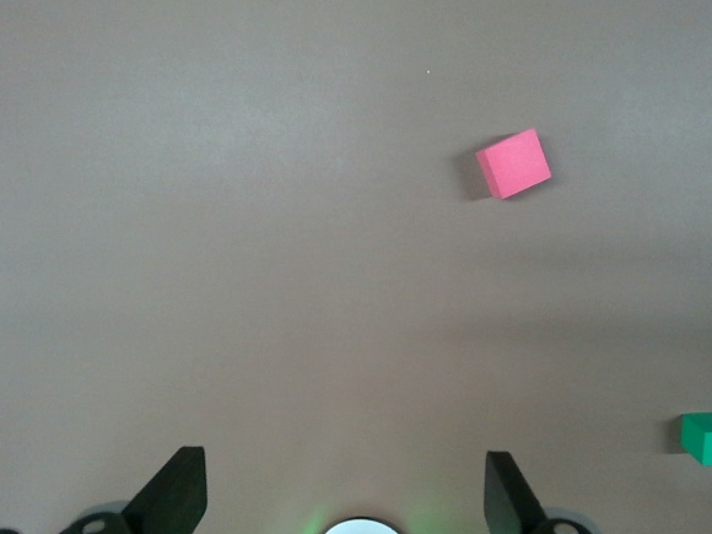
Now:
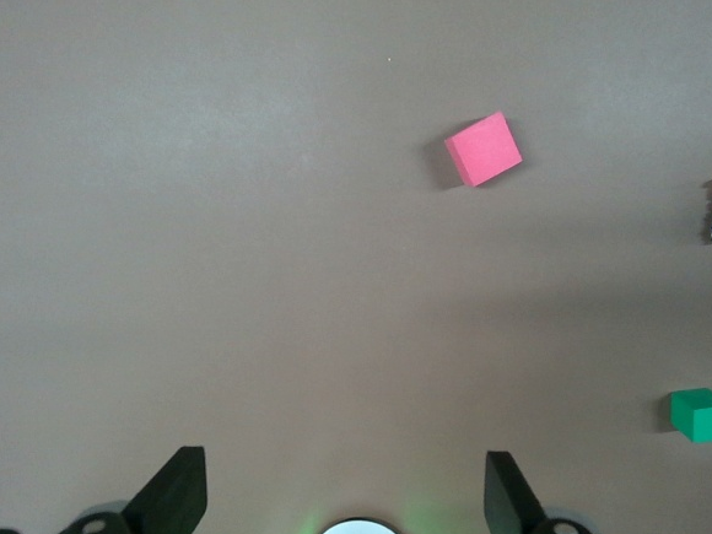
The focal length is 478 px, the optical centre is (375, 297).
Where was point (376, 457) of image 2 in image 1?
[386, 458]
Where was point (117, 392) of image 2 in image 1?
[139, 376]
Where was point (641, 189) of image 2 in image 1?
[665, 212]
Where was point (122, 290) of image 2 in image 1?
[153, 277]
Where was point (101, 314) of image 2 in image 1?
[131, 299]
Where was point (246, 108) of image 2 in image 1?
[287, 110]
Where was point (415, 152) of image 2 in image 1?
[447, 163]
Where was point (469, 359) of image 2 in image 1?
[485, 367]
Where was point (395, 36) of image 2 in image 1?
[436, 50]
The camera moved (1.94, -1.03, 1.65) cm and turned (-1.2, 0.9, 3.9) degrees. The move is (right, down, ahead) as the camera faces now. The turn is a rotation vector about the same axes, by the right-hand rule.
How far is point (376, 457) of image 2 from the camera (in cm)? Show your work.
Match in image 1: (386, 458)
Lens distortion: small
Corrected for the turn = (386, 458) rotated by (1.2, -0.9, -3.9) degrees = (389, 446)
Shift in x = 389 − 376 = 13 px
Pixels from centre = 389 − 375 = 14 px
Depth = (focal length × move right − pixels from centre × move ahead) ÷ shift = (478 × 1.94 − 14 × 1.65) ÷ 13 = (927.32 − 23.1) ÷ 13 = 904.22 ÷ 13 = 69.6 cm
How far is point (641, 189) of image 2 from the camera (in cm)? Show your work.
Match in image 1: (665, 212)
Lens distortion: small
Corrected for the turn = (665, 212) rotated by (1.2, -0.9, -3.9) degrees = (649, 183)
Shift in x = 649 − 641 = 8 px, too small to triangulate
Estimated depth ≈ 58.0 cm
